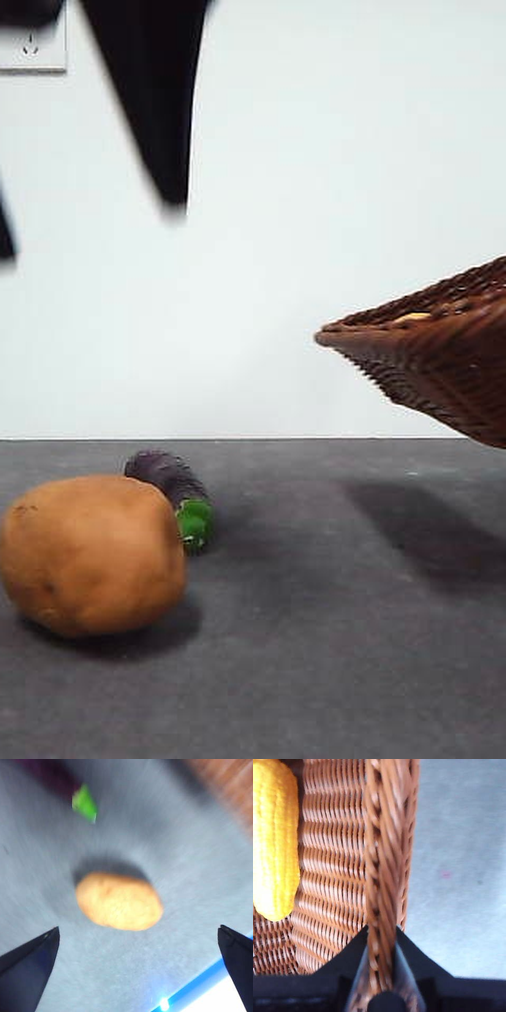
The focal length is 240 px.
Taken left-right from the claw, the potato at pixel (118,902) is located 0.02 m to the left.
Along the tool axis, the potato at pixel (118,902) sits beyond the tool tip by 0.10 m.
